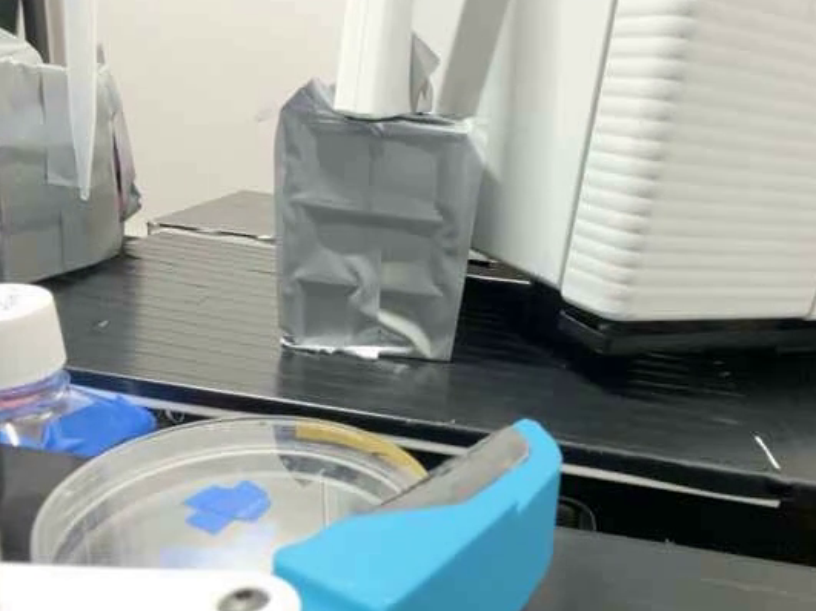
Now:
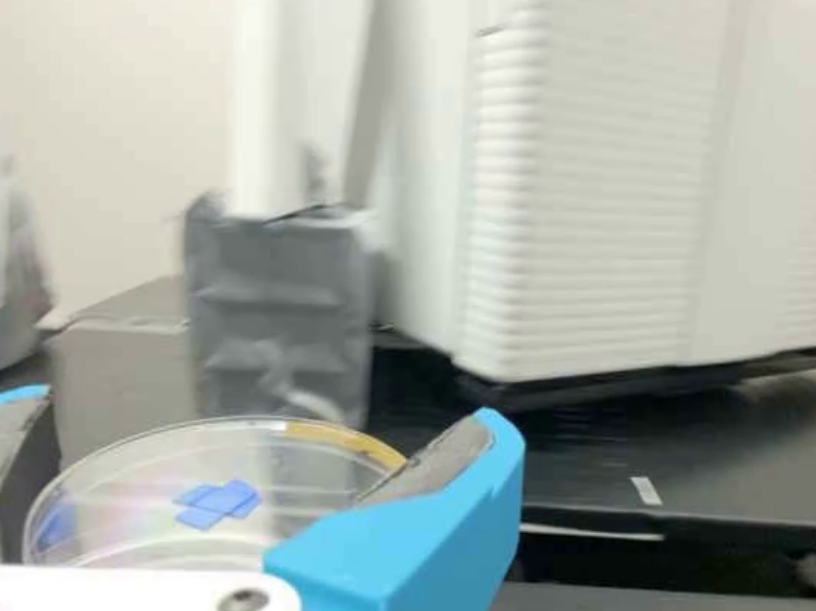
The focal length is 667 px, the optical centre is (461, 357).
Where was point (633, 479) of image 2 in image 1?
[756, 438]
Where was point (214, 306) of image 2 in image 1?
[307, 213]
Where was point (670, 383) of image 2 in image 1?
[793, 337]
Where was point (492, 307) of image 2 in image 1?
[610, 235]
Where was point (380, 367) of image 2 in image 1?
[465, 297]
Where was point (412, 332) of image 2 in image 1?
[512, 260]
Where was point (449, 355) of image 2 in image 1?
[553, 285]
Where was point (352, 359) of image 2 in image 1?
[447, 284]
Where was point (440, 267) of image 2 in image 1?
[550, 188]
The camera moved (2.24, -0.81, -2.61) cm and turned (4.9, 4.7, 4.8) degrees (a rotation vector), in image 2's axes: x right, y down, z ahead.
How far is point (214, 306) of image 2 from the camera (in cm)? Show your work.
Same point in image 1: (307, 213)
Lens distortion: small
Corrected for the turn = (307, 213) rotated by (-4.9, -4.7, -4.8) degrees = (241, 285)
Parallax in x = 241 - 214 = 27 px
Pixels from centre = 241 - 461 = -220 px
Depth = (focal length × move right - pixels from centre × move ahead) / parallax = (667 × 2.24 - (-220) × (-2.61)) / 27 = (1494.08 - 574.2) / 27 = 919.88 / 27 = 34.1 cm
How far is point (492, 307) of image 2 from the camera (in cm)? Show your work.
Same point in image 1: (610, 235)
Lens distortion: small
Corrected for the turn = (610, 235) rotated by (-4.9, -4.7, -4.8) degrees = (544, 285)
Parallax in x = 544 - 492 = 52 px
Pixels from centre = 544 - 461 = 83 px
Depth = (focal length × move right - pixels from centre × move ahead) / parallax = (667 × 2.24 - 83 × (-2.61)) / 52 = (1494.08 - (-216.63)) / 52 = 1710.71 / 52 = 32.9 cm
